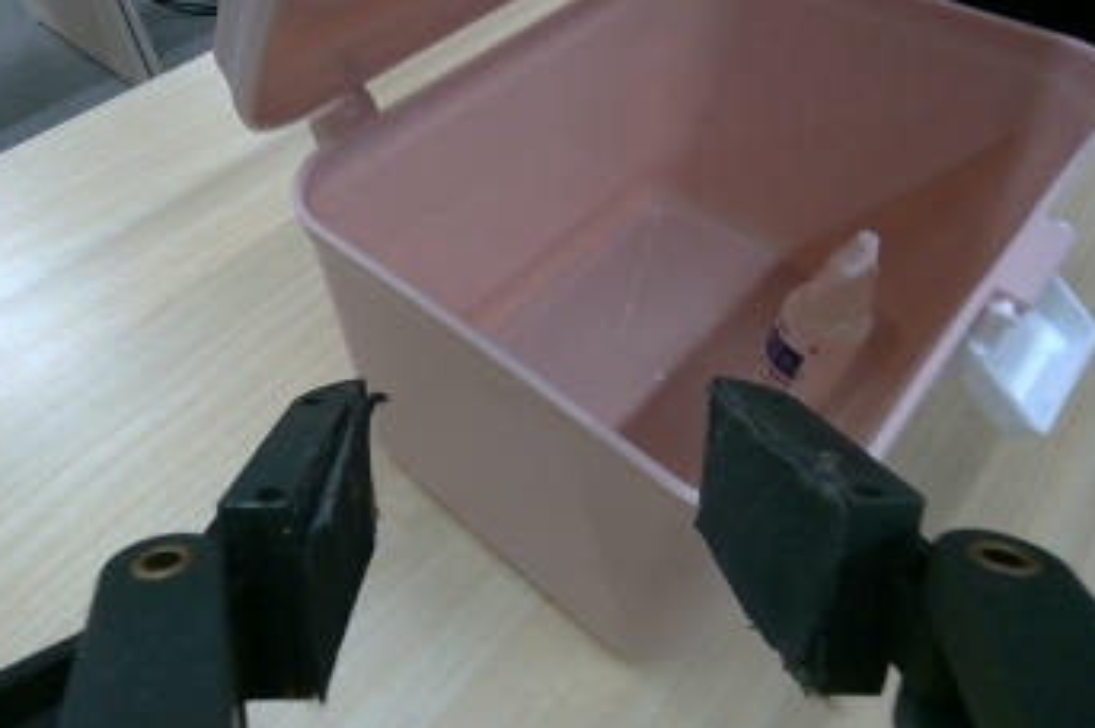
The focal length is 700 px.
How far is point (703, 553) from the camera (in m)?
0.144
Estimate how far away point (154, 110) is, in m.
0.434
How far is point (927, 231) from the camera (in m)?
0.275
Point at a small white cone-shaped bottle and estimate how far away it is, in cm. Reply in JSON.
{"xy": [822, 330], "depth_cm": 24.7}
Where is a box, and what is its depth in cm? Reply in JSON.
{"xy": [573, 218], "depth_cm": 32.3}
